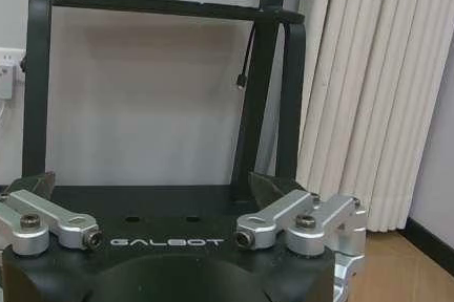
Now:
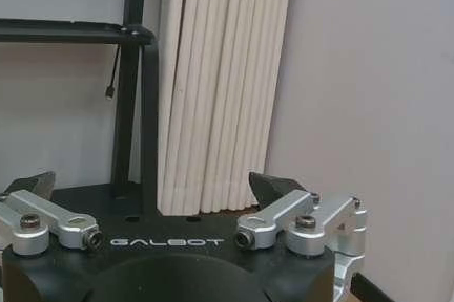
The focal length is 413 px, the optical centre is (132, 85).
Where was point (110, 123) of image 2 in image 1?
[233, 118]
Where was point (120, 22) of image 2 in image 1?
[255, 5]
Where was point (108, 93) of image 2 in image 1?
[240, 82]
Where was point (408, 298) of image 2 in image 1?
out of view
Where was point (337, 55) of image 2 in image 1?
out of view
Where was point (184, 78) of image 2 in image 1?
[328, 69]
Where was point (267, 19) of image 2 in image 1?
[436, 4]
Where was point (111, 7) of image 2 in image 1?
out of view
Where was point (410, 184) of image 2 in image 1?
out of view
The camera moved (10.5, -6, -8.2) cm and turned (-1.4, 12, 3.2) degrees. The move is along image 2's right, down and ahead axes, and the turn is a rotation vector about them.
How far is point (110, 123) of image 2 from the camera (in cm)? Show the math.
Match in image 1: (233, 118)
Lens distortion: small
Without the rotation = (233, 118) rotated by (1.4, -12, -3.2) degrees = (146, 104)
Shift in x = 146 - 110 = 36 px
Pixels from centre = 146 - 132 = 14 px
Depth = (focal length * move right - pixels from centre * move ahead) / shift = (413 * 10.5 - 14 * (-8.2)) / 36 = (4336.5 - (-114.8)) / 36 = 4451.3 / 36 = 123.6 cm
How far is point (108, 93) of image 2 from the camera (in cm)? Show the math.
Match in image 1: (240, 82)
Lens distortion: small
Without the rotation = (240, 82) rotated by (1.4, -12, -3.2) degrees = (151, 69)
Shift in x = 151 - 108 = 43 px
Pixels from centre = 151 - 132 = 19 px
Depth = (focal length * move right - pixels from centre * move ahead) / shift = (413 * 10.5 - 19 * (-8.2)) / 43 = (4336.5 - (-155.8)) / 43 = 4492.3 / 43 = 104.5 cm
